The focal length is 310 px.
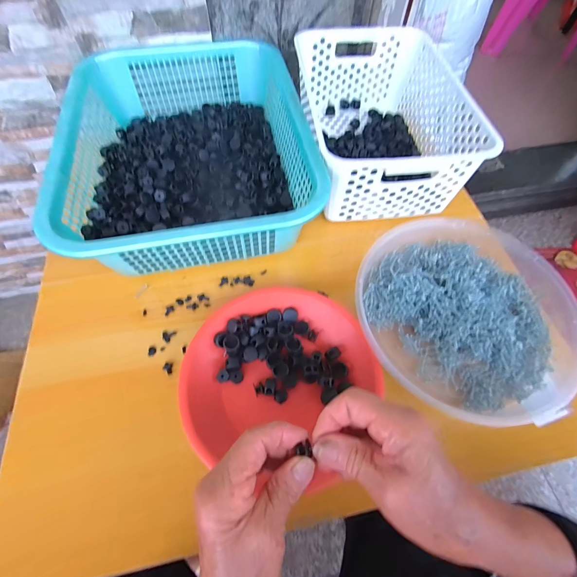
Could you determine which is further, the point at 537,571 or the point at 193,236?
the point at 193,236

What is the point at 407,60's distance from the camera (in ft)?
1.635

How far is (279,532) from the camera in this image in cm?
18.4

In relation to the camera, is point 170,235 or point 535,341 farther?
point 535,341

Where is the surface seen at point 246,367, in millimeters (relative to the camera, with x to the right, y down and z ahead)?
(-45, 86, 331)

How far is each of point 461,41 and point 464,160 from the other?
786mm

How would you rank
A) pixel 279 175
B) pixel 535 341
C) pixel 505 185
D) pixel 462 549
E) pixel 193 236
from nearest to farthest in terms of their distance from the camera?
pixel 462 549 < pixel 193 236 < pixel 535 341 < pixel 279 175 < pixel 505 185

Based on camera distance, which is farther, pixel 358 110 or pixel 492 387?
pixel 358 110

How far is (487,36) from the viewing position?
1.522 meters

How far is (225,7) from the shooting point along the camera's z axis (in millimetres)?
452

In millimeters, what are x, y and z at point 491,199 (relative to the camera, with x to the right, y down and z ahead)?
(688, -302, 1034)

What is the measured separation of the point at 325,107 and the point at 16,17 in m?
0.459

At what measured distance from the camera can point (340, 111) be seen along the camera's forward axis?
1.802ft

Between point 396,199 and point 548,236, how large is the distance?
38.47 inches

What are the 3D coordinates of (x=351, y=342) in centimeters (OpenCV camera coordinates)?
(6.8, 5.8, 32.7)

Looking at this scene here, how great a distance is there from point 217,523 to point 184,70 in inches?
23.56

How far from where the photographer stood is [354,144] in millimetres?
487

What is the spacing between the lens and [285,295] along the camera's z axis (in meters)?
0.353

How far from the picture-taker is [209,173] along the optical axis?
44.2 cm

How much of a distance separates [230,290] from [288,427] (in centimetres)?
20.0

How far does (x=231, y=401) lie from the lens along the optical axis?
309mm

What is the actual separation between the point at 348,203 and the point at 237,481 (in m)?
0.324

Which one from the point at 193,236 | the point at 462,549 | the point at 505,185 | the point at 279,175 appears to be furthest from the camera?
the point at 505,185
